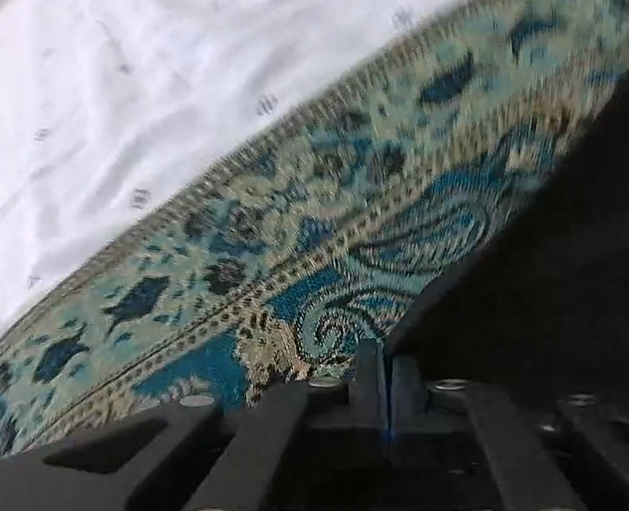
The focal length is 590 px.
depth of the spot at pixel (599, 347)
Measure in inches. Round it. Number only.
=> 5
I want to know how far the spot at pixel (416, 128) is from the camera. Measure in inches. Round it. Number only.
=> 8
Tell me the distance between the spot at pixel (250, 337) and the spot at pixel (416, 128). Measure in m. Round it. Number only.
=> 0.10
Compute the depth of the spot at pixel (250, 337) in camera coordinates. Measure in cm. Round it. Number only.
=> 20
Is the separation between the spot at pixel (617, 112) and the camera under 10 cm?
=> no
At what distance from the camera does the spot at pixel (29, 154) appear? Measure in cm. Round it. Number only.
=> 37
